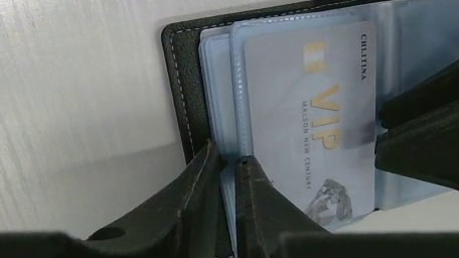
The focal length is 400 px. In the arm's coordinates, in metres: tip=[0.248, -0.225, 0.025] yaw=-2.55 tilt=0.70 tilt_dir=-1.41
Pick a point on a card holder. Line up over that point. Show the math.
Card holder: pixel (406, 8)
Going straight down, the gripper lands at: (225, 162)
Offset right in the picture ≈ 0.078 m
Offset up in the picture ≈ 0.057 m
Picture right, in the arm's axes = (cos(yaw), sin(yaw)) = (cos(-2.55), sin(-2.55)) = (-0.830, -0.558)
Picture up, in the arm's axes = (-sin(yaw), cos(yaw)) = (0.558, -0.830)
Move = offset right * picture right + offset up * picture up = 0.078 * (-0.830, -0.558) + 0.057 * (0.558, -0.830) = (-0.033, -0.091) m
Goal = tip + move = (0.248, -0.225) + (-0.033, -0.091) = (0.215, -0.316) m
Length of the move = sqrt((-0.033)^2 + (-0.091)^2) = 0.097 m
Lined up before the move (within 0.02 m)? 0.097 >= 0.02, so no
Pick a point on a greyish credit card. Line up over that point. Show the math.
Greyish credit card: pixel (309, 77)
Going straight down, the gripper lands at: (225, 162)
Offset right in the picture ≈ 0.033 m
Offset up in the picture ≈ 0.032 m
Picture right, in the arm's axes = (cos(yaw), sin(yaw)) = (cos(-2.55), sin(-2.55)) = (-0.830, -0.558)
Picture up, in the arm's axes = (-sin(yaw), cos(yaw)) = (0.558, -0.830)
Move = offset right * picture right + offset up * picture up = 0.033 * (-0.830, -0.558) + 0.032 * (0.558, -0.830) = (-0.010, -0.045) m
Goal = tip + move = (0.248, -0.225) + (-0.010, -0.045) = (0.238, -0.270) m
Length of the move = sqrt((-0.010)^2 + (-0.045)^2) = 0.046 m
Lined up before the move (within 0.02 m)? 0.046 >= 0.02, so no
